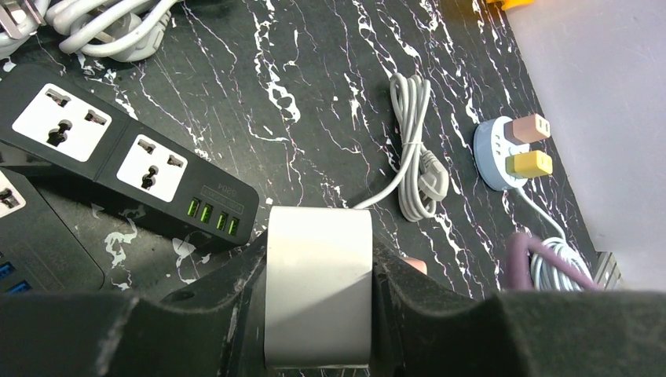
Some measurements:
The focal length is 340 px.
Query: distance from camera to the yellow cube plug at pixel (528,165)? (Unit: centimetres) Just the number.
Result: 45.9
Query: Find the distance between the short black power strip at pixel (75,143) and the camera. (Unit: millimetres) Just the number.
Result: 181
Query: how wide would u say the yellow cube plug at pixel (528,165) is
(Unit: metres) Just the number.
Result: 0.037
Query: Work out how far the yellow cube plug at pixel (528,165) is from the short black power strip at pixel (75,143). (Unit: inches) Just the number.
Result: 19.5
